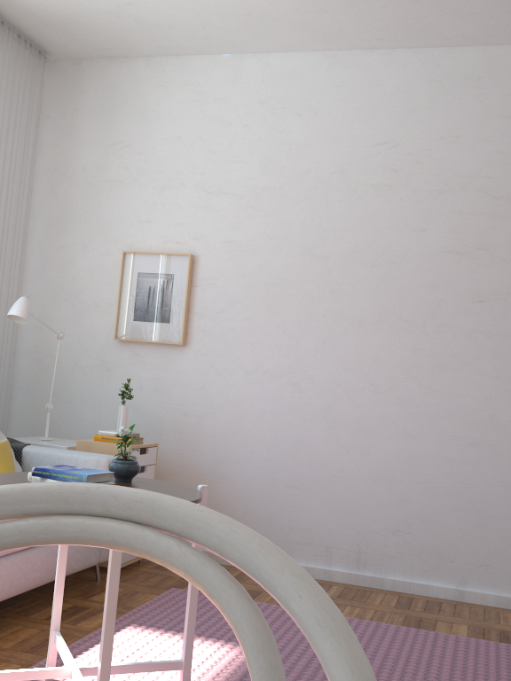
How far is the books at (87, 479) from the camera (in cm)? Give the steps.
Opposite edges: (27, 476), (113, 478)
Real span ≈ 23.7 cm
Apparent span = sqrt((113 - 27)^2 + (478 - 476)^2) = 86 px
Focal length ≈ 790 px
Depth = focal length * real span / apparent span = 790 * 23.7 / 86 = 217.7 cm
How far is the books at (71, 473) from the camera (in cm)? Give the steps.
Opposite edges: (28, 473), (114, 475)
Real span ≈ 23.2 cm
Apparent span = sqrt((114 - 28)^2 + (475 - 473)^2) = 86 px
Depth = focal length * real span / apparent span = 790 * 23.2 / 86 = 213.1 cm
